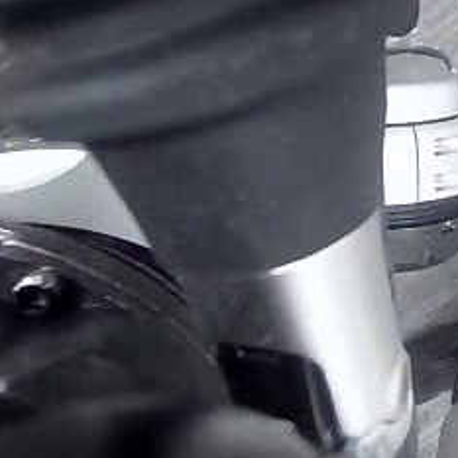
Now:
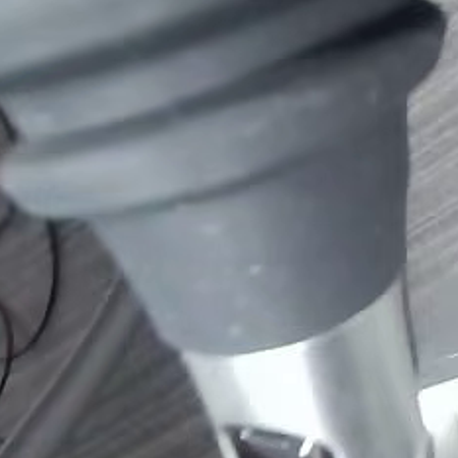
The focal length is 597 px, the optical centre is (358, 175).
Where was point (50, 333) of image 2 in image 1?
out of view
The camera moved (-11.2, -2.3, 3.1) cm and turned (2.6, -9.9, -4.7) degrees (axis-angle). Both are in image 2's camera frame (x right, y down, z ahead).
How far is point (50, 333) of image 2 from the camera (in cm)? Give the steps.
Same point in image 1: out of view, so can't triangulate
Depth by eye ≈ 77.6 cm
